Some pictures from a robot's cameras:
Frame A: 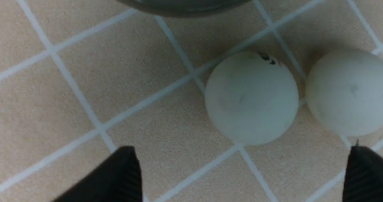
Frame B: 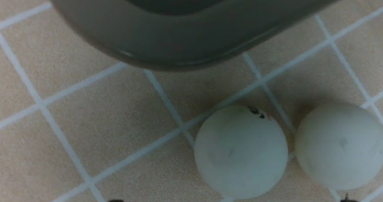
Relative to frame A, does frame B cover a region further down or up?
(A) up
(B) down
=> (A)
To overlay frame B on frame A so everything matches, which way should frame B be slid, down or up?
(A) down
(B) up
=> (B)
